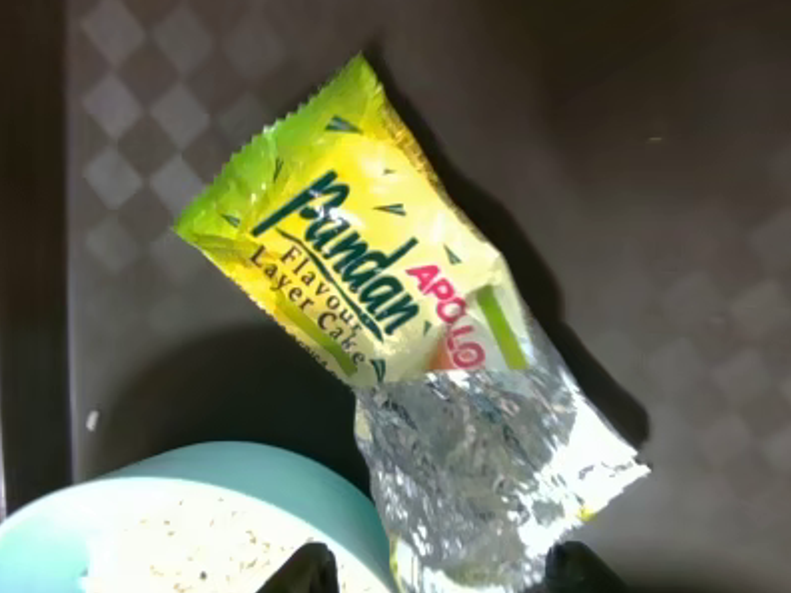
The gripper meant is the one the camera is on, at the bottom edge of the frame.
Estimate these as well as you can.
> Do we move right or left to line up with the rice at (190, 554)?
Left.
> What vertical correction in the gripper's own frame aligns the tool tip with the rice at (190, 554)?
Down by 2.3in.
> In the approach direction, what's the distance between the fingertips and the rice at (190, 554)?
Roughly 2.5in.
